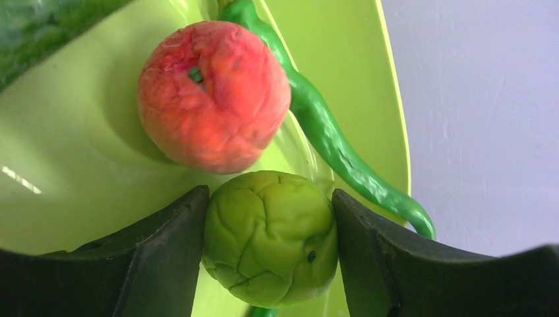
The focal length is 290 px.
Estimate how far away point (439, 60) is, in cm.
25.8
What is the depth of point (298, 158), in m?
0.237
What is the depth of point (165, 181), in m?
0.144
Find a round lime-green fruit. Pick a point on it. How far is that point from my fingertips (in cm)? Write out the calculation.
Where the fingertips would meet: at (269, 195), depth ≈ 14.9 cm
Round lime-green fruit: at (270, 234), depth ≈ 11.4 cm
Ahead = object depth - fingertip depth = 11.4 - 14.9 = -3.5 cm
Right of the fingertips ≈ 0.1 cm
Down from the fingertips ≈ 1.1 cm
Straight-line distance = √(ahead² + right² + down²) = √((-3.5)² + 0.1² + 1.1²) = 3.7 cm
